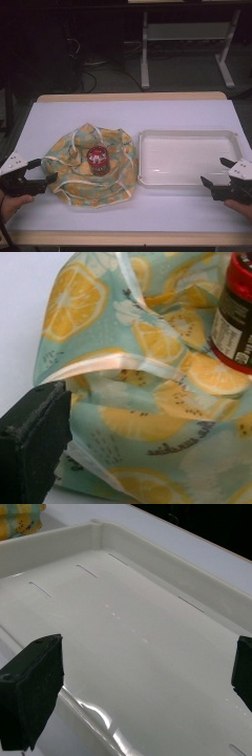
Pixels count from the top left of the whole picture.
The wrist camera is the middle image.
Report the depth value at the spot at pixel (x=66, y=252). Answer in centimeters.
I'd estimate 33.7 centimeters.

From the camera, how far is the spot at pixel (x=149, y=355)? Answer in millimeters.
It's about 143 millimeters away.

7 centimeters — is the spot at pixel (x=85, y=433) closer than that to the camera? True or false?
false

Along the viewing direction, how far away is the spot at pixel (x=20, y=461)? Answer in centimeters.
6.6 centimeters or so.

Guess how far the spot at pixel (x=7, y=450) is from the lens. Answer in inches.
Estimated at 2.6 inches.

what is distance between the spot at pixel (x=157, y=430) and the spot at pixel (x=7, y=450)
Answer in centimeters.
6.0 centimeters or so.

